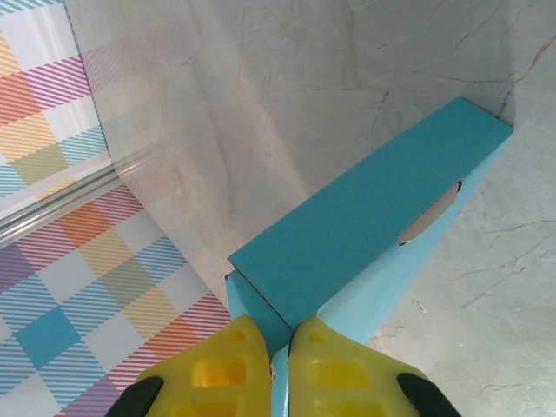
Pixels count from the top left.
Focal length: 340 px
Prompt: Seen from the camera, which is farther off, the spot at pixel (399, 247) or the spot at pixel (139, 89)?
Response: the spot at pixel (139, 89)

Prompt: how far apart the spot at pixel (40, 69) and the spot at pixel (27, 311)
Response: 0.467m

Prompt: Depth ordering question: the spot at pixel (255, 162) in front of the spot at pixel (40, 69) relative to the camera?
Response: yes

Prompt: Is the spot at pixel (175, 326) in excess of 1m from the lens?
Response: no

